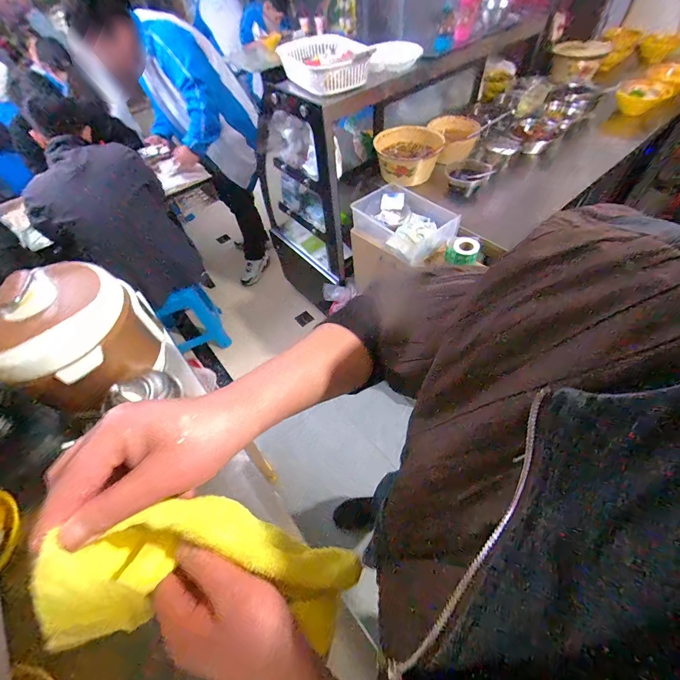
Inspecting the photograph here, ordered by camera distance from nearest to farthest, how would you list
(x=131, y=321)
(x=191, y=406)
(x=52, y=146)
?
(x=191, y=406) → (x=131, y=321) → (x=52, y=146)

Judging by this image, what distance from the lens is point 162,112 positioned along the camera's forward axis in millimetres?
1793

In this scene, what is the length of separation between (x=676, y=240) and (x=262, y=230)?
2.135 m

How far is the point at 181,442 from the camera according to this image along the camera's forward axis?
8.18 inches

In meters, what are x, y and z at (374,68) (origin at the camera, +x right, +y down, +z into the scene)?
(0.123, -0.972, 1.176)

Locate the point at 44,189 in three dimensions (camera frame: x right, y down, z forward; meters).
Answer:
(-1.174, -0.598, 1.304)

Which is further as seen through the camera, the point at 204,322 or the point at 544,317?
the point at 204,322

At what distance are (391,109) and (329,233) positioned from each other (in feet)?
1.895

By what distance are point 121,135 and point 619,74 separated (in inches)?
120.72

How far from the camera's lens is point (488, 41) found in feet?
4.533

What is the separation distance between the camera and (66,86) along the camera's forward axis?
197.7cm

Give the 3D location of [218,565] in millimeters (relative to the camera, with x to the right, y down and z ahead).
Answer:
(-90, 168, 245)

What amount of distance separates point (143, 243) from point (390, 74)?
133.6 centimetres

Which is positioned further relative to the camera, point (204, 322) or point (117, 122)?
point (117, 122)

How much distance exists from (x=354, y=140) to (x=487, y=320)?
54.72 inches

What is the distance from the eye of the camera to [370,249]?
3.660 ft

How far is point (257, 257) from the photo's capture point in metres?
2.187

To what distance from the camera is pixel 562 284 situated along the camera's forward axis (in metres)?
0.188

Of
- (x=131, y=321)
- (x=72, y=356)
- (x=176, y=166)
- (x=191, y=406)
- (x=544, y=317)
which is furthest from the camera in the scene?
(x=176, y=166)

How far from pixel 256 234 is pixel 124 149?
33.30 inches

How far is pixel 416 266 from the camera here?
0.996 m

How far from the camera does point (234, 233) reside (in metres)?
2.102

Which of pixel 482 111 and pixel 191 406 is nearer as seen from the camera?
pixel 191 406
